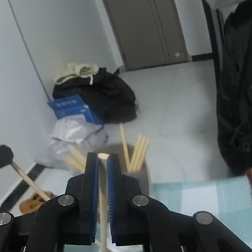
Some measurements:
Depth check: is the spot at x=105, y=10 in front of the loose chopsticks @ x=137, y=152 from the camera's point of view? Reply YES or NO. NO.
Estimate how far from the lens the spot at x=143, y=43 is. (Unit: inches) 95.9 in.
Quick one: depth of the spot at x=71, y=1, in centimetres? 174.7 cm.
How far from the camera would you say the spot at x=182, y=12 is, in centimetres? 205.7 cm.
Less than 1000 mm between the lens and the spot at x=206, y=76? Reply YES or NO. NO.
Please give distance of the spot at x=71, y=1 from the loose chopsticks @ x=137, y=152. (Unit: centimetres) 200.7 cm.
